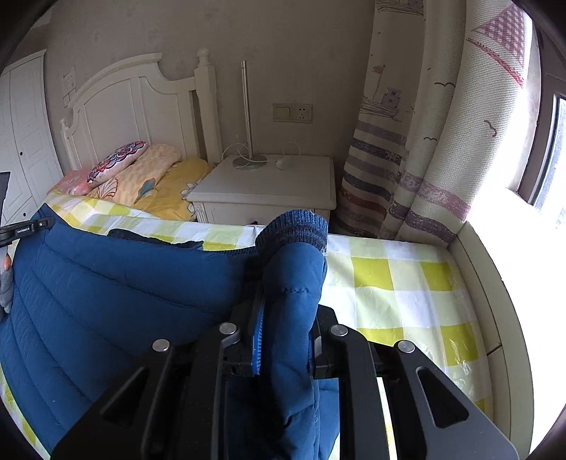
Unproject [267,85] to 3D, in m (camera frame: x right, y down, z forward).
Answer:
(-0.078, -0.651, 0.792)

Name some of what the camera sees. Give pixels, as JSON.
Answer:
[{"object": "jacket", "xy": [123, 283]}, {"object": "bright window sill", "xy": [495, 230]}]

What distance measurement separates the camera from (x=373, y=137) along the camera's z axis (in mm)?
588

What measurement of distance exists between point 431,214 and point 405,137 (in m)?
0.353

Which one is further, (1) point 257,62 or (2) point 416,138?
(1) point 257,62

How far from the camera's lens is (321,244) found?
0.109 metres

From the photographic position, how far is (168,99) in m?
0.821

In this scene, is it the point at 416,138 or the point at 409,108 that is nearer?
the point at 416,138

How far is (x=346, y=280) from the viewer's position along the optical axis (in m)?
0.274

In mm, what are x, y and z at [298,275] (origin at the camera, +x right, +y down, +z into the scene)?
(6, 17, 93)

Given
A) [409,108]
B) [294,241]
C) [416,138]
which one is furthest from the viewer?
[409,108]

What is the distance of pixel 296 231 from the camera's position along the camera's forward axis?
0.361 feet

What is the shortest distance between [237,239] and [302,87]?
79.2 centimetres

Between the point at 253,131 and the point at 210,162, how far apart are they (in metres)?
0.271

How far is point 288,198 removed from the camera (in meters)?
0.704

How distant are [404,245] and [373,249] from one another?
2.46 inches

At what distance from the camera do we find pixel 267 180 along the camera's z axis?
2.607ft

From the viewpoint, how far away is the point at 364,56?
632 millimetres
